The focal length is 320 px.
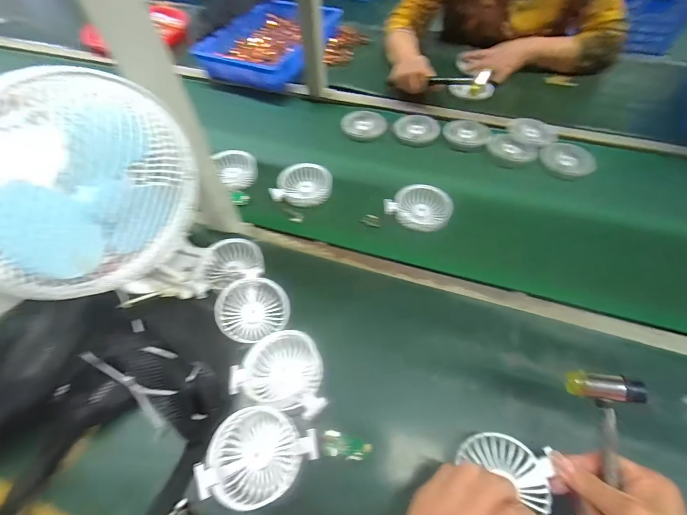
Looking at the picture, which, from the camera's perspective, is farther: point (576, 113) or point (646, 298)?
point (576, 113)

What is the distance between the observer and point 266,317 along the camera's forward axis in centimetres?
45.1

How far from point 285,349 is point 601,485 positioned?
13.47 inches

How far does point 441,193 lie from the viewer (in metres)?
0.559

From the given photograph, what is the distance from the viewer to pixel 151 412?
355mm

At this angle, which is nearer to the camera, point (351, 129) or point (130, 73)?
point (130, 73)

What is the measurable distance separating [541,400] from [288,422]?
0.313 metres

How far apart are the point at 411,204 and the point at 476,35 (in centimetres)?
65.0

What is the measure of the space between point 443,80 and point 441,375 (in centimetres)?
59.2

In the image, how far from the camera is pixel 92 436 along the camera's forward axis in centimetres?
39.0

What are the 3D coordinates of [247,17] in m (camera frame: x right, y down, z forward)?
(-0.264, -0.659, 0.889)

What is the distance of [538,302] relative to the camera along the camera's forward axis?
0.469 meters

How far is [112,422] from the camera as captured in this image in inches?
15.67

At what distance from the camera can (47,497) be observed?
1.167 ft

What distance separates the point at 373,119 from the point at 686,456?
706mm

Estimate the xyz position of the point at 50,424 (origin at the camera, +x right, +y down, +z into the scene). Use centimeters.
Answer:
(-32.6, 18.6, 36.1)

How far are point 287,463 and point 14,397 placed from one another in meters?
0.336

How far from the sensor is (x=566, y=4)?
2.572 feet

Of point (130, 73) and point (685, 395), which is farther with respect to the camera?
point (685, 395)

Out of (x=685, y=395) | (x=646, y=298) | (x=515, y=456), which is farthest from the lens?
(x=646, y=298)

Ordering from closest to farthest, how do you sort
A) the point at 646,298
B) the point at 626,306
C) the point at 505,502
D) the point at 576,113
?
the point at 505,502 → the point at 646,298 → the point at 626,306 → the point at 576,113

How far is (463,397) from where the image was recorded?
422 mm

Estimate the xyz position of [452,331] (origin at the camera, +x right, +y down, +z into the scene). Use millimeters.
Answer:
(148, 101, 441)
